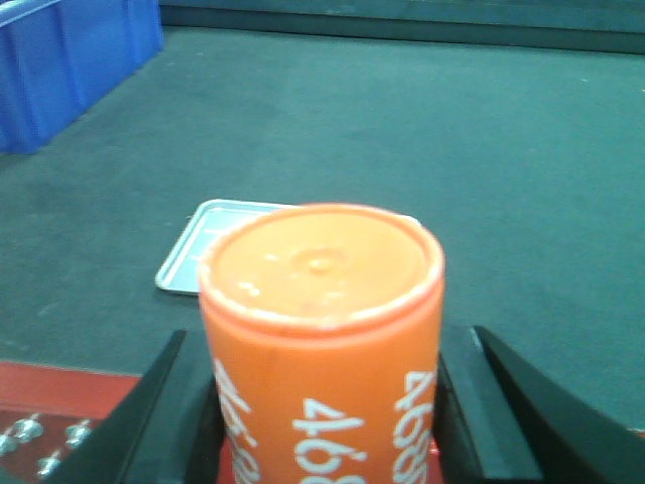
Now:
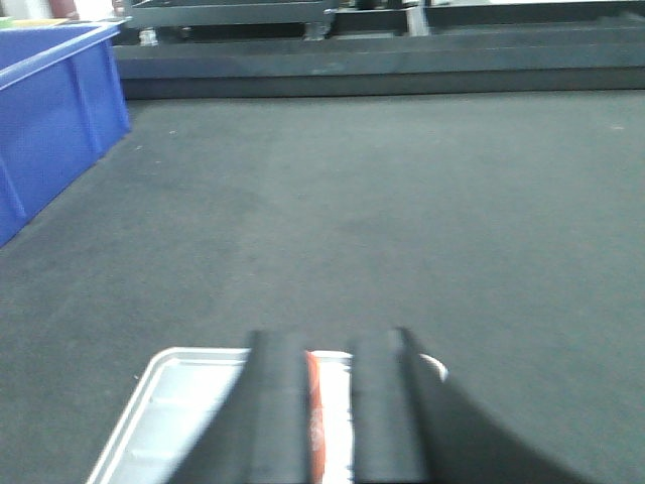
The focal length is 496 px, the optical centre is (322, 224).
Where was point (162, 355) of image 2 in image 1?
[208, 203]
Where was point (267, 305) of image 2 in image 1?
[286, 181]
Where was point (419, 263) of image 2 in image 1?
[407, 163]
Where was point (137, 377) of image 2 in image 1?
[189, 216]
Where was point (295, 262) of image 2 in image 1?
[308, 155]
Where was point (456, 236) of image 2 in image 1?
[438, 147]
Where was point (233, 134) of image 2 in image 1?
[254, 60]
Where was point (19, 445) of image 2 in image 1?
[106, 248]
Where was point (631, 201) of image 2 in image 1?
[582, 132]
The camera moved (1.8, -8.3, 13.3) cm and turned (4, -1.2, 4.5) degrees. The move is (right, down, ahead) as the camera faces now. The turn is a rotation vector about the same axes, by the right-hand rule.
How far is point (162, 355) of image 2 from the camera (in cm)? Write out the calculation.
In image 1: (208, 203)
Lens distortion: small
With the camera's turn undone = (208, 203) rotated by (-4, 1.2, -4.5) degrees = (219, 246)
Disparity in y = 246 - 355 = -109 px
Pixels from centre = 246 - 224 = 22 px
Depth = (focal length * move down - pixels from centre * move ahead) / disparity = (496 * (-8.3) - 22 * 13.3) / (-109) = (-4116.8 - 292.6) / (-109) = -4409.4 / (-109) = 40.5 cm
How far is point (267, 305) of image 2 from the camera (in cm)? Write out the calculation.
In image 1: (286, 181)
Lens distortion: small
With the camera's turn undone = (286, 181) rotated by (-4, 1.2, -4.5) degrees = (295, 218)
Disparity in y = 218 - 305 = -87 px
Pixels from centre = 218 - 224 = -6 px
Depth = (focal length * move down - pixels from centre * move ahead) / disparity = (496 * (-8.3) - (-6) * 13.3) / (-87) = (-4116.8 - (-79.8)) / (-87) = -4037 / (-87) = 46.4 cm
